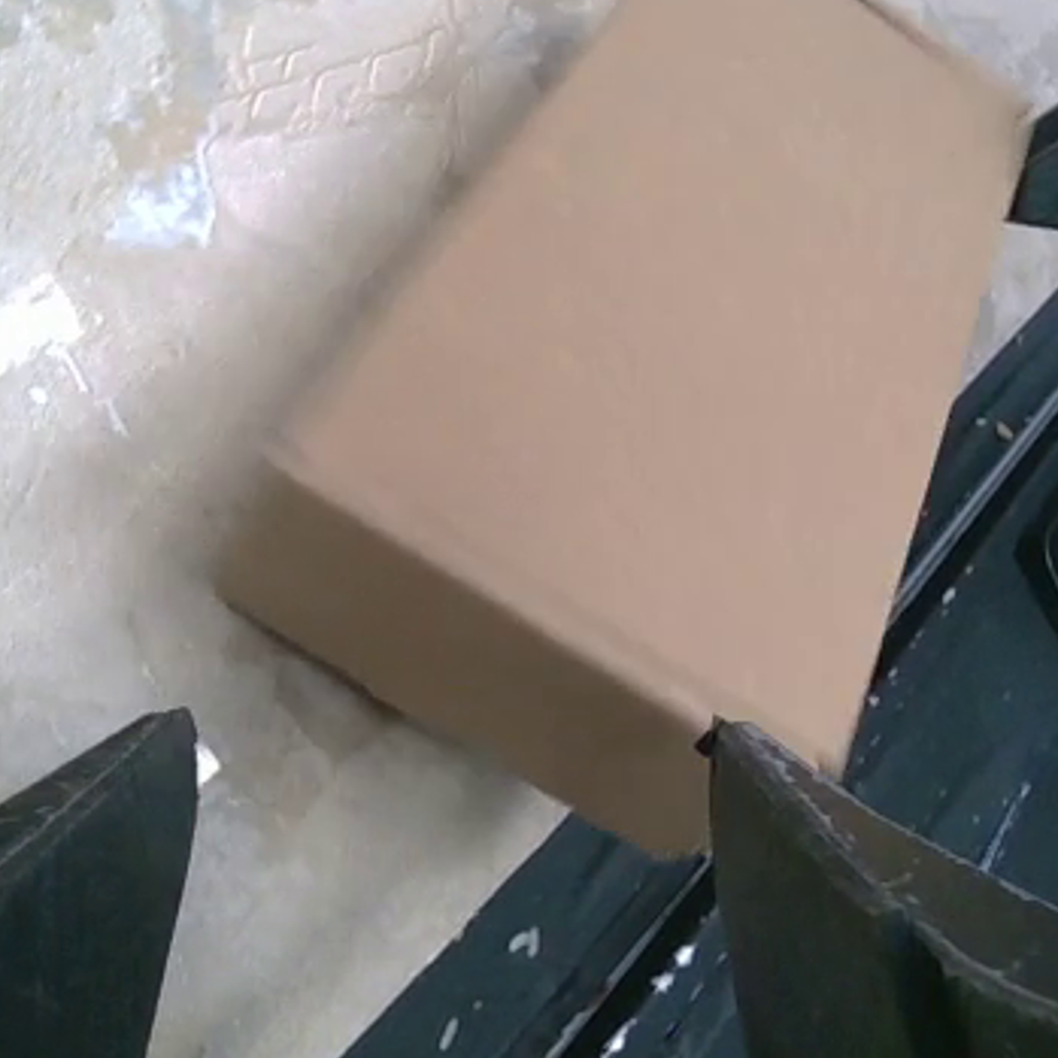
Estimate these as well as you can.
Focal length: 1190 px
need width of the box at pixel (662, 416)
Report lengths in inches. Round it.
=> 4 in
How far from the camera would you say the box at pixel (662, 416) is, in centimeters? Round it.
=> 19 cm
